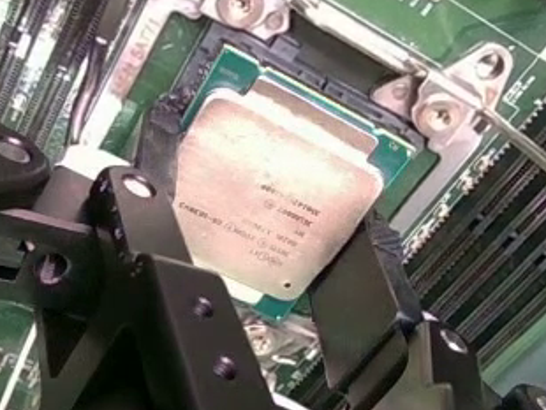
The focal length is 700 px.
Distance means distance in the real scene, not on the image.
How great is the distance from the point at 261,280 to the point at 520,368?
0.08 metres

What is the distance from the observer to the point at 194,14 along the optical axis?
5.25 inches

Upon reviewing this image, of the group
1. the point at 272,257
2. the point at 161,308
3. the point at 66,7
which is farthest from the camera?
the point at 272,257

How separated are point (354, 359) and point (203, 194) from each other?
0.04 metres

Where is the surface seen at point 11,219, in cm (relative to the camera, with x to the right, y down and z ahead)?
(-3.7, 0.2, 9.5)

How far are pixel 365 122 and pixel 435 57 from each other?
1.9 cm

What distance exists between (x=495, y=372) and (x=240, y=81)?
4.26 inches

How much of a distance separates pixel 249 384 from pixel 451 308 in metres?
0.11

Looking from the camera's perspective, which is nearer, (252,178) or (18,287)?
(18,287)

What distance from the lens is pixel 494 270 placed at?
0.562ft

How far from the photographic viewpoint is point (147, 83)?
0.14 meters

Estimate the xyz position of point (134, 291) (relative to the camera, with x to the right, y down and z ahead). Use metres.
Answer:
(-0.018, 0.011, 0.088)

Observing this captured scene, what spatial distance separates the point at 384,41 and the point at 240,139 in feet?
0.11

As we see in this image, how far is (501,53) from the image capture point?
5.64 inches

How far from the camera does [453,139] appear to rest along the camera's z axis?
0.15 metres

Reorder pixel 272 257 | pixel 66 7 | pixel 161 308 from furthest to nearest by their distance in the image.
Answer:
pixel 272 257
pixel 66 7
pixel 161 308

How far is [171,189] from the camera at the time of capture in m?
0.12

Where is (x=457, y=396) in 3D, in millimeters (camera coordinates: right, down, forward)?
(26, 28, 102)

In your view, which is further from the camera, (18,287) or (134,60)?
(134,60)

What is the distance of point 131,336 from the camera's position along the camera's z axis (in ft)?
0.28

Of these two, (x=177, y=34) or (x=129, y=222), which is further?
(x=177, y=34)

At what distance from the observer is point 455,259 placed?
169 mm

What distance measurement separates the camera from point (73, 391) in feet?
0.31
